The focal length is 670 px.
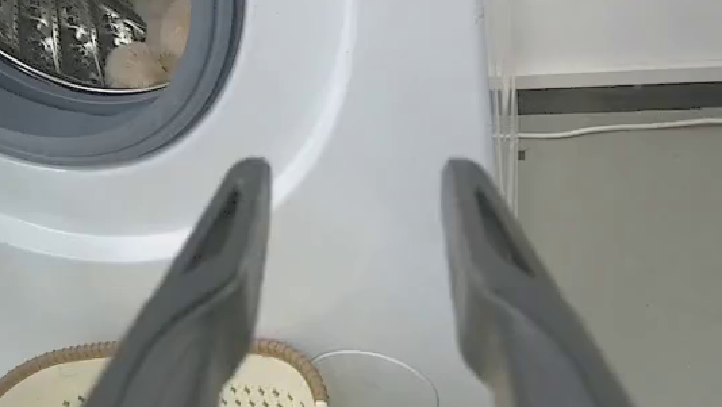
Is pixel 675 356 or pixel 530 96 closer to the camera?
pixel 675 356

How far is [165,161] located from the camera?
467 mm

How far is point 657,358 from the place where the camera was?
2.126 feet

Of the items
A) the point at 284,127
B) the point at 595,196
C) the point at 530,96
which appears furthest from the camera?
the point at 530,96

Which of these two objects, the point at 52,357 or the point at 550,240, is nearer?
the point at 52,357

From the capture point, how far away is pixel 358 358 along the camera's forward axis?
534 millimetres

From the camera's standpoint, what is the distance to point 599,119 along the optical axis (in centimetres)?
92.6

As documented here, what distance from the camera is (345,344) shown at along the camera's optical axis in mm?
524

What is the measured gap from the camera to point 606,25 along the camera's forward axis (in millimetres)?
858

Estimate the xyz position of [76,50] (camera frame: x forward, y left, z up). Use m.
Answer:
(0.596, 0.266, 0.142)

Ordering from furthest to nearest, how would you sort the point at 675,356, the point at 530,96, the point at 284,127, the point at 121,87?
the point at 530,96 → the point at 675,356 → the point at 121,87 → the point at 284,127

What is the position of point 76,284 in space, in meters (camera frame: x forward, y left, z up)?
(0.552, 0.239, -0.067)

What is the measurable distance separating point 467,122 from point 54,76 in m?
0.383

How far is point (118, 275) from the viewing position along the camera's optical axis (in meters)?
0.530

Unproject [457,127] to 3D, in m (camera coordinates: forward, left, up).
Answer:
(0.372, -0.053, 0.043)

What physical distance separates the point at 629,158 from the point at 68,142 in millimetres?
679

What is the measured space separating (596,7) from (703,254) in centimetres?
33.6

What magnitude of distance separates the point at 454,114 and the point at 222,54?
14.6 cm

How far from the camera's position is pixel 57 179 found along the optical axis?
0.504 metres

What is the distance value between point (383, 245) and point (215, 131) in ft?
0.444

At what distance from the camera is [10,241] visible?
53.9 centimetres

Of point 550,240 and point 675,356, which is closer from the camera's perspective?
point 675,356

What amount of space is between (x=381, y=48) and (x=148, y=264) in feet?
0.894
